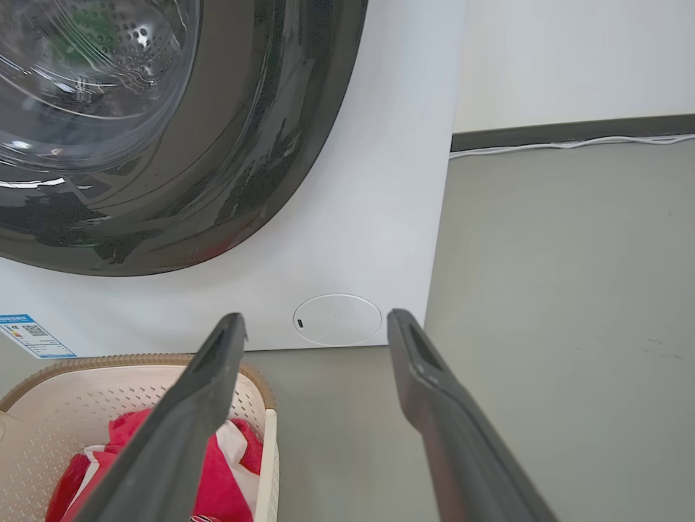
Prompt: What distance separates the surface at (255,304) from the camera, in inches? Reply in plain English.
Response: From the viewpoint of this photo, the surface at (255,304) is 17.9 in away.

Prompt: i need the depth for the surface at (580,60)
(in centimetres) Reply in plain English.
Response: From the lens, the surface at (580,60) is about 89.3 cm away.

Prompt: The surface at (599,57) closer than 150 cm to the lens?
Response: Yes.

